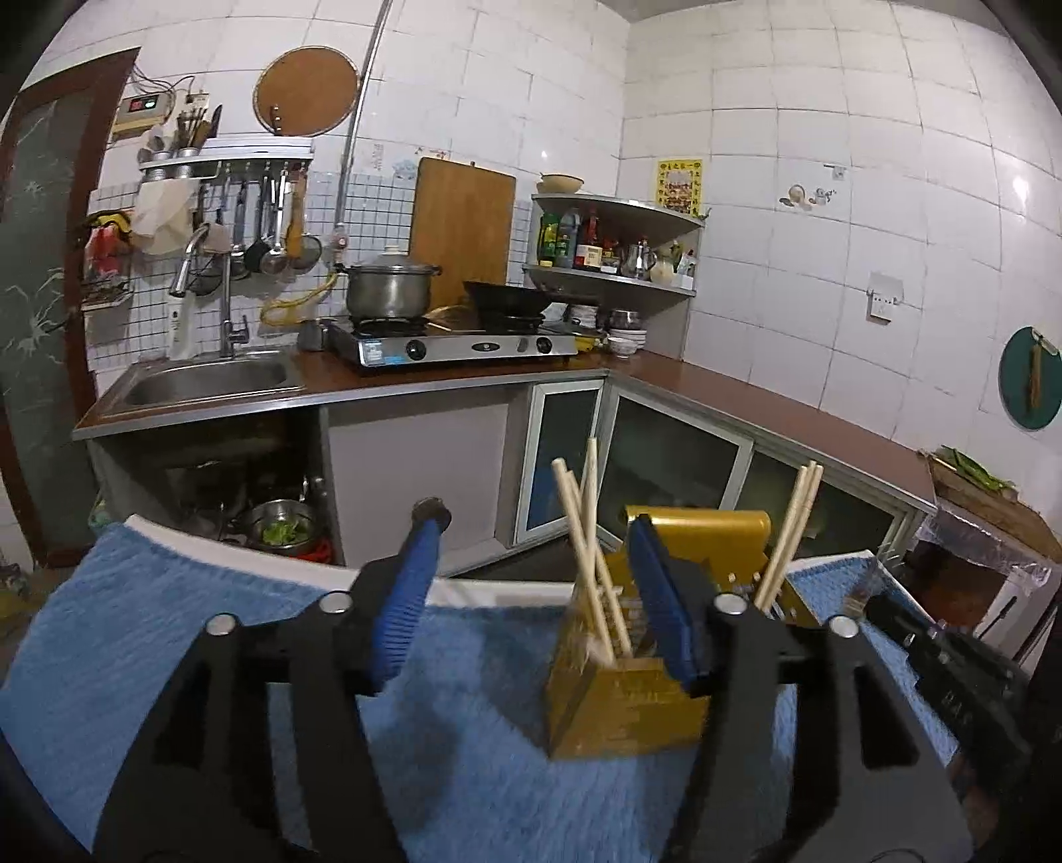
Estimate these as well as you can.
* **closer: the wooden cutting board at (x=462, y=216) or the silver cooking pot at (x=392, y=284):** silver cooking pot
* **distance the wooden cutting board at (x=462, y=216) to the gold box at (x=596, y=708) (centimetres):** 158.8
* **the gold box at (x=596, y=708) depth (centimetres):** 18.0
